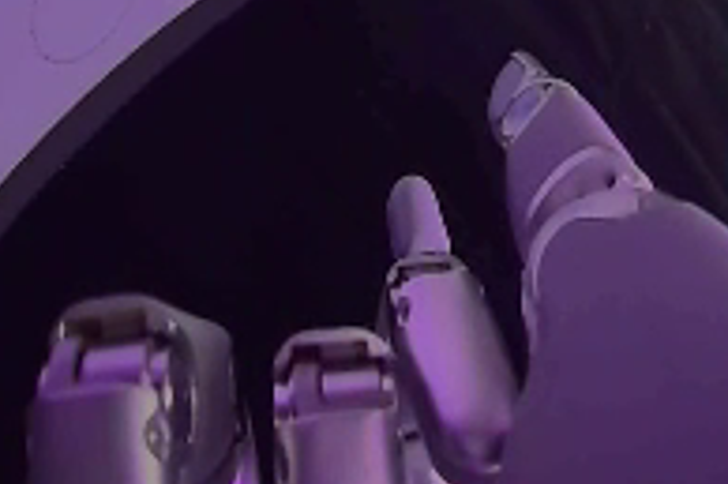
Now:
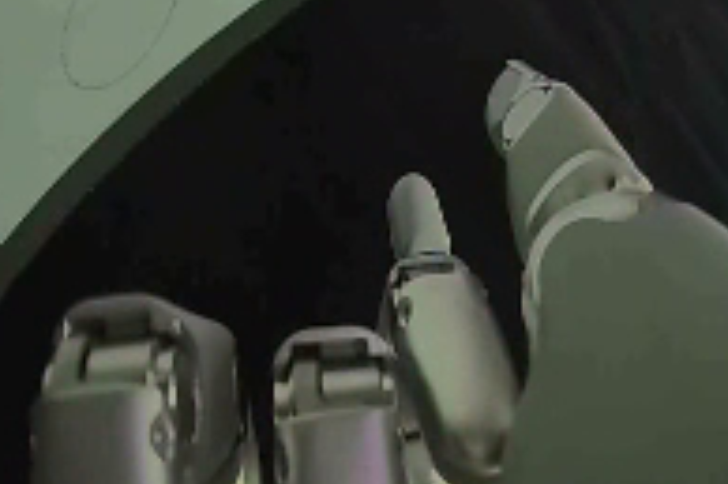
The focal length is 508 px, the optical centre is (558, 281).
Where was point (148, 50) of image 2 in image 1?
[117, 23]
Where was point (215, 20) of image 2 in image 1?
out of view
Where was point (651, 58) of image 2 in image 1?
[631, 44]
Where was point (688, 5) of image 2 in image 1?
out of view
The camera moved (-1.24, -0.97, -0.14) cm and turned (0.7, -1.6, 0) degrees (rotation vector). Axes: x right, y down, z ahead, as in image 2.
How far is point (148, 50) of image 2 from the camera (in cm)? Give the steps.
Match in image 1: (117, 23)
Lens distortion: too large to triangulate
Depth by eye ≈ 20.2 cm
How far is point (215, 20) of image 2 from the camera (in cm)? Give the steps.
Match in image 1: out of view, so can't triangulate
Depth by eye ≈ 24.1 cm
